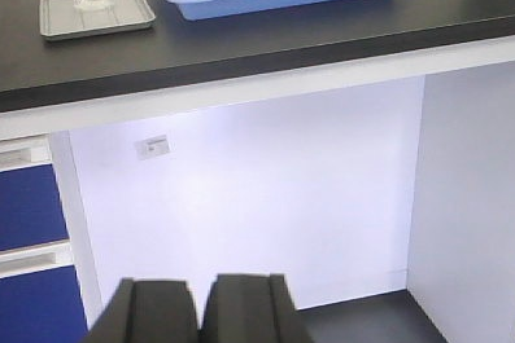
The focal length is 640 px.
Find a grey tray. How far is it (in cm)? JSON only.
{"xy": [127, 11], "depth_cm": 88.1}
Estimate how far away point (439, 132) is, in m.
1.147
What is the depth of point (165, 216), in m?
1.186
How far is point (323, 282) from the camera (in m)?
1.338
